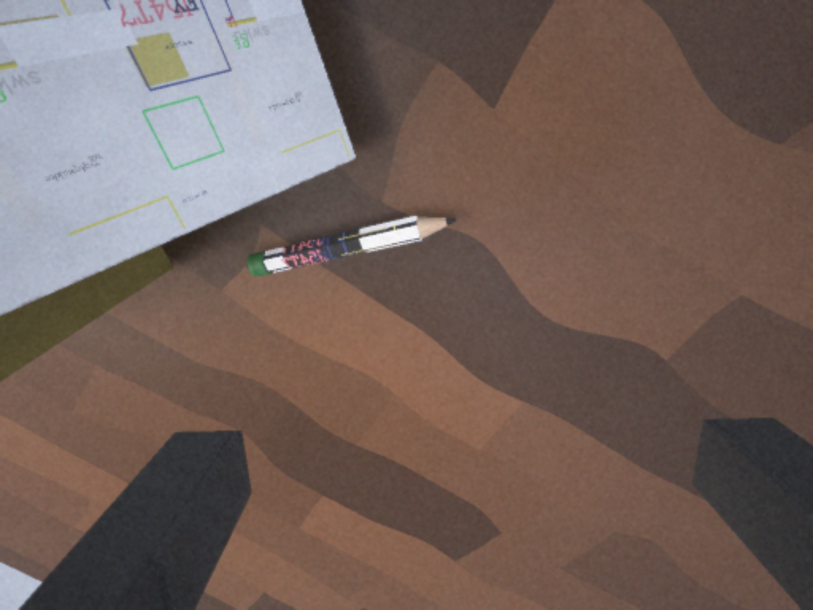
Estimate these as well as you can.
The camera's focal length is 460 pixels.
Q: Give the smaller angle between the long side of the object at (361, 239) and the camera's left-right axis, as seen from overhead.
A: 17 degrees
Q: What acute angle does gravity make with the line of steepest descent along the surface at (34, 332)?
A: 0 degrees
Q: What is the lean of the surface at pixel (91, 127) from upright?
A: 34 degrees
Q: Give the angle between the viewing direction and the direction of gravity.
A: 30 degrees
